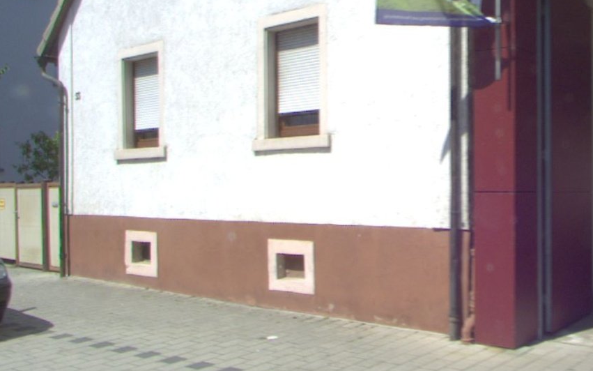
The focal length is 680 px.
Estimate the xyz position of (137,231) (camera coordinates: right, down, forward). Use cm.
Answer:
(-222, 65, 1061)

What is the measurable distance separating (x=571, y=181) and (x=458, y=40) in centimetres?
186

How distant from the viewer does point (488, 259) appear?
6043 mm

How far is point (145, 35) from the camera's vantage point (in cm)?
1046

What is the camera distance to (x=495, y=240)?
599 centimetres

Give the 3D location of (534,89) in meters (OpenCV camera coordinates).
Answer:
(2.21, -0.87, 6.11)

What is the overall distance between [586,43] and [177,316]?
543 cm

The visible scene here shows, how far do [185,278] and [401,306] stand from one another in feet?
12.4

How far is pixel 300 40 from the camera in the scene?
834 centimetres

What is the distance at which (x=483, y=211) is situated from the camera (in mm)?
6090

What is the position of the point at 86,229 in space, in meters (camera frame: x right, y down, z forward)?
(-3.19, 0.67, 11.69)

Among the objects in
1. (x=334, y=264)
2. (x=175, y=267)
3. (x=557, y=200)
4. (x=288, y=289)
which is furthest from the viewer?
(x=175, y=267)

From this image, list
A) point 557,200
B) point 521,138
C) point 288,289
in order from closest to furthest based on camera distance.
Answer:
point 521,138 → point 557,200 → point 288,289

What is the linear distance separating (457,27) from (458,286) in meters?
2.30

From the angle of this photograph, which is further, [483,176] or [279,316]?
[279,316]

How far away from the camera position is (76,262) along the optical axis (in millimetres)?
11935

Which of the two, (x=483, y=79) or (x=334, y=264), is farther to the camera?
(x=334, y=264)

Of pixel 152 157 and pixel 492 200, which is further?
pixel 152 157

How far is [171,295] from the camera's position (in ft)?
31.7

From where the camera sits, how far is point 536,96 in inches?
241

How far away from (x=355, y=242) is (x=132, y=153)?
4455 millimetres

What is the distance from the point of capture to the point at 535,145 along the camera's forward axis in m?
6.14

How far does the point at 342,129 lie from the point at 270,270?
1.92 m
